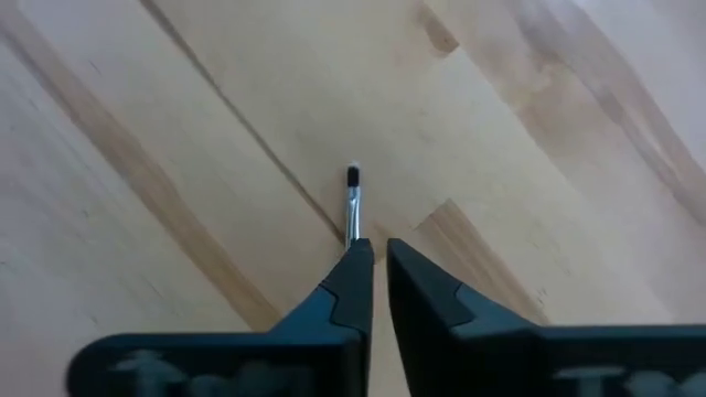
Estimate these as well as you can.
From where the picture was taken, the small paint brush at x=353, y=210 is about 13.1 centimeters away.
